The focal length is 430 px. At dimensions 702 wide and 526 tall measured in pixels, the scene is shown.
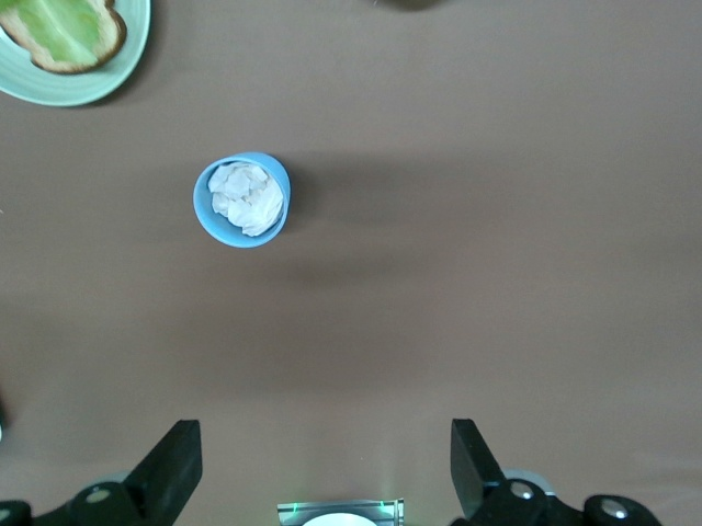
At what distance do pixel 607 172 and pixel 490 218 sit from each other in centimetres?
13.4

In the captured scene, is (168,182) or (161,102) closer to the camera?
(161,102)

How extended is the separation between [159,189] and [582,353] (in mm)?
558

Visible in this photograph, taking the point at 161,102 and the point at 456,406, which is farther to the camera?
the point at 456,406

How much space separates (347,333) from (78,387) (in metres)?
0.36

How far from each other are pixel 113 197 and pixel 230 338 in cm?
20.8

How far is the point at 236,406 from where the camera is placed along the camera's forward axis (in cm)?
57.1

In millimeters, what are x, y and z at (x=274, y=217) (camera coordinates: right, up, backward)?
(-73, 46, -388)

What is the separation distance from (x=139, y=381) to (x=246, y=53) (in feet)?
1.39

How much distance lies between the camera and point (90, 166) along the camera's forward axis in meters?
0.44

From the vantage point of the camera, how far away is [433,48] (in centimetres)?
41.1

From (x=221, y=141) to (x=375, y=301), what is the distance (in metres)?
0.25

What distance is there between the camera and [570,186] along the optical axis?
47.0cm

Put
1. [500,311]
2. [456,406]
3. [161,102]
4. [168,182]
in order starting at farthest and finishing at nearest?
[456,406]
[500,311]
[168,182]
[161,102]

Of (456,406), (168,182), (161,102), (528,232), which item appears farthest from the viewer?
(456,406)

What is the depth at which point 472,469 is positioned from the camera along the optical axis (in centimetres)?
12.1

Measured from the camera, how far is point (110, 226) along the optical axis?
46.9 centimetres

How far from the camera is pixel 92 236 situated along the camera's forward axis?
47.2 centimetres

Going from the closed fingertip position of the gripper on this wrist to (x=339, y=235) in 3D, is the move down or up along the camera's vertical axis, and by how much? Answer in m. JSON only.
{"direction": "up", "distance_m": 0.099}

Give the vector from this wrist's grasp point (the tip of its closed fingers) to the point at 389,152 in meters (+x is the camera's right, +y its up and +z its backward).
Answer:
(0.048, 0.184, -0.285)

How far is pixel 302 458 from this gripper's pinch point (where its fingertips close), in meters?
0.50

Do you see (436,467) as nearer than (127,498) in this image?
No

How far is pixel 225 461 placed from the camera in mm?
610

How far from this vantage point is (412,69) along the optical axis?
41.8 centimetres

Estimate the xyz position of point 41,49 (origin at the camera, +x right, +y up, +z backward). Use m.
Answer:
(-0.282, 0.197, -0.381)

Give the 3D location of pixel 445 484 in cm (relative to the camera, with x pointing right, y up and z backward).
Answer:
(13.9, -33.1, -64.3)

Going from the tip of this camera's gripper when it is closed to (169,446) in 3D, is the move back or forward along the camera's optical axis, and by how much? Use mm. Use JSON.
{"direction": "back", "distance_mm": 36}
